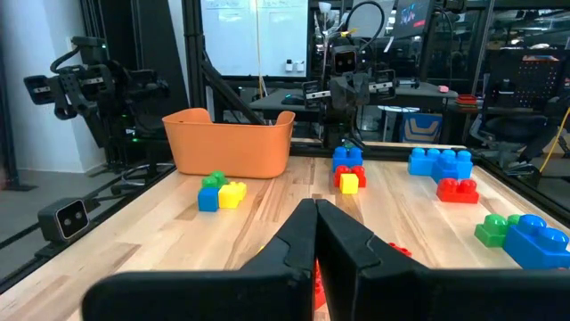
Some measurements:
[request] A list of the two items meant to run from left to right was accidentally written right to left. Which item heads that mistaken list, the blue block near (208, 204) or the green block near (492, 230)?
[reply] The green block
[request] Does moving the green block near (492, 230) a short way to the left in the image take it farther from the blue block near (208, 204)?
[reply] No
